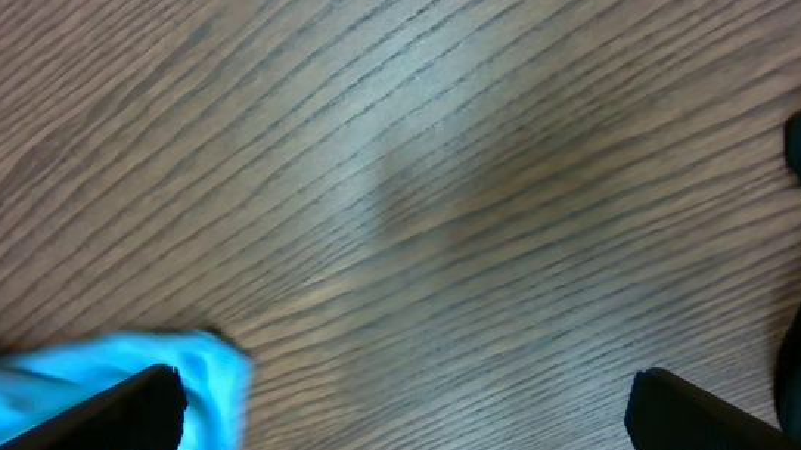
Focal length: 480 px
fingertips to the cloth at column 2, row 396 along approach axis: 0.103 m
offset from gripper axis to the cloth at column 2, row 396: 0.200 m left; 0.107 m down
